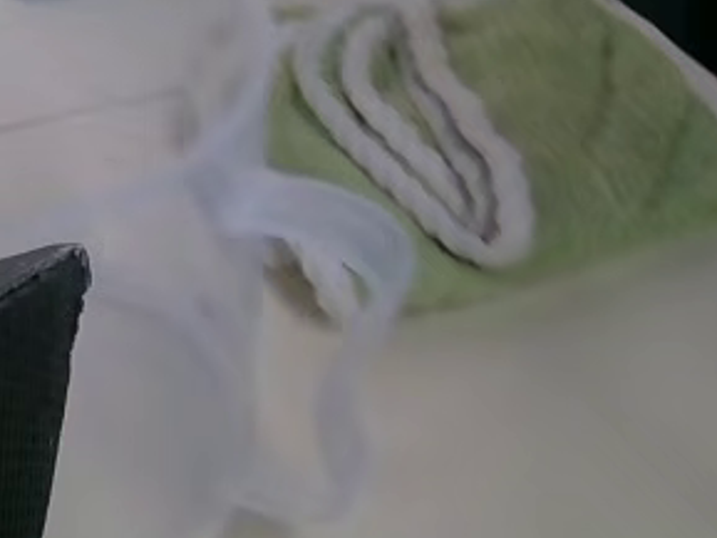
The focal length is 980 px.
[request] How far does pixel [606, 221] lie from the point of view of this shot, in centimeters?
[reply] Roughly 28.1 cm.
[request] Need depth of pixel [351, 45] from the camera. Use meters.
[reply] Roughly 0.310 m.
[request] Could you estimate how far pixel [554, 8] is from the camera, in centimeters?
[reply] Roughly 34.0 cm.
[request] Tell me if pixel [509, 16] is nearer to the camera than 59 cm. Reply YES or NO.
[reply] YES.
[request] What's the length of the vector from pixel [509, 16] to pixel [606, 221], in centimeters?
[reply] Roughly 9.5 cm.
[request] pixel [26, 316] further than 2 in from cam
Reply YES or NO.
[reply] YES.
